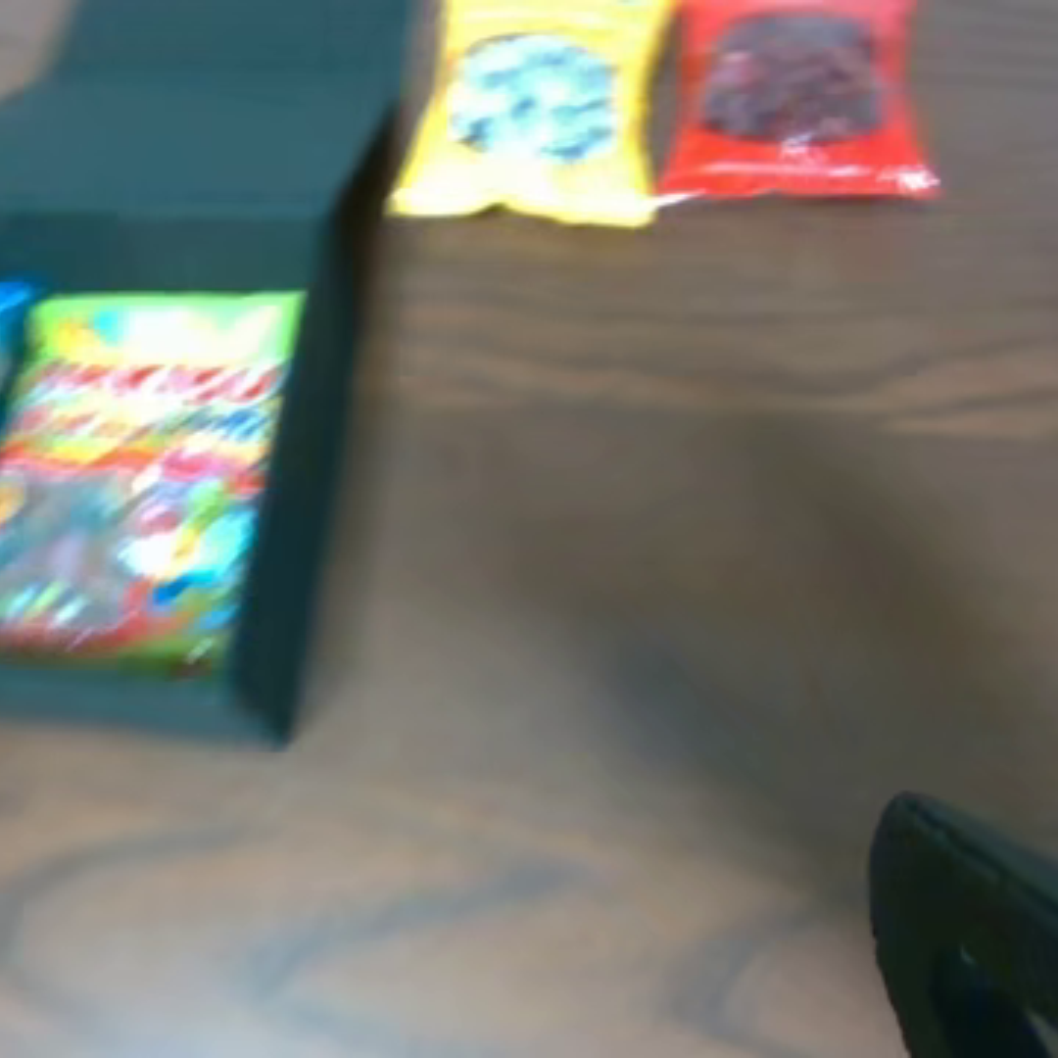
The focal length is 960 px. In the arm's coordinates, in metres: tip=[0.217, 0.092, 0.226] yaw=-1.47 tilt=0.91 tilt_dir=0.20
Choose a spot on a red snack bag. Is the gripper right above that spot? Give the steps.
Red snack bag: pixel (794, 92)
Where the gripper would land: (477, 968)
Offset right in the picture ≈ 0.151 m
Offset up in the picture ≈ 0.348 m
Picture right, in the arm's axes = (cos(yaw), sin(yaw)) = (cos(-1.47), sin(-1.47)) = (0.101, -0.995)
Picture up, in the arm's axes = (-sin(yaw), cos(yaw)) = (0.995, 0.101)
Move = offset right × picture right + offset up × picture up = 0.151 × (0.101, -0.995) + 0.348 × (0.995, 0.101) = (0.362, -0.115) m
New position = tip + move = (0.217, 0.092) + (0.362, -0.115) = (0.579, -0.023) m
Distance to move = √(0.362² + (-0.115)²) = 0.380 m
Lined up (within 0.02 m)? 0.380 ≥ 0.02, so no
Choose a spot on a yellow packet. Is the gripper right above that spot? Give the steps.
Yellow packet: pixel (527, 142)
Where the gripper would land: (477, 968)
Offset right in the picture ≈ 0.033 m
Offset up in the picture ≈ 0.336 m
Picture right, in the arm's axes = (cos(yaw), sin(yaw)) = (cos(-1.47), sin(-1.47)) = (0.101, -0.995)
Picture up, in the arm's axes = (-sin(yaw), cos(yaw)) = (0.995, 0.101)
Move = offset right × picture right + offset up × picture up = 0.033 × (0.101, -0.995) + 0.336 × (0.995, 0.101) = (0.338, 0.001) m
New position = tip + move = (0.217, 0.092) + (0.338, 0.001) = (0.555, 0.093) m
Distance to move = √(0.338² + 0.001²) = 0.338 m
Lined up (within 0.02 m)? 0.338 ≥ 0.02, so no
